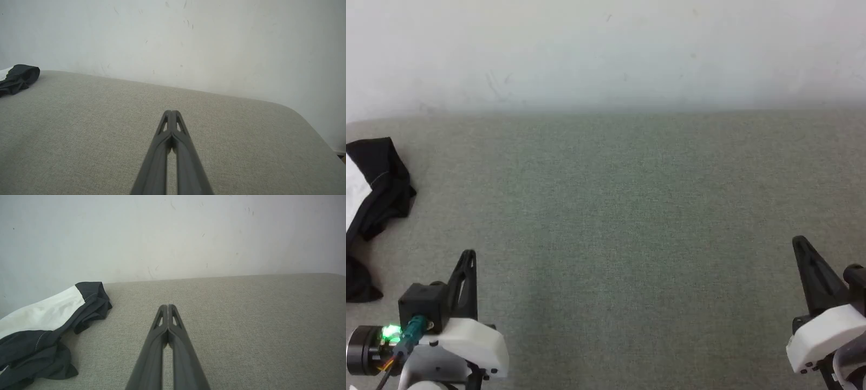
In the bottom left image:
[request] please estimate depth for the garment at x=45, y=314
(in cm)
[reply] 28.1 cm
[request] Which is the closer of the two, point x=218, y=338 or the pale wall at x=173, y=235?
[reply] Point x=218, y=338
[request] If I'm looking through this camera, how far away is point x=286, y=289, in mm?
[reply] 381 mm
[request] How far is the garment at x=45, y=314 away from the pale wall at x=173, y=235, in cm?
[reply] 45.9 cm
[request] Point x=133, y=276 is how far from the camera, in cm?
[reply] 62.3 cm
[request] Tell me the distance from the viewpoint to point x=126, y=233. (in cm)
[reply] 52.0 cm
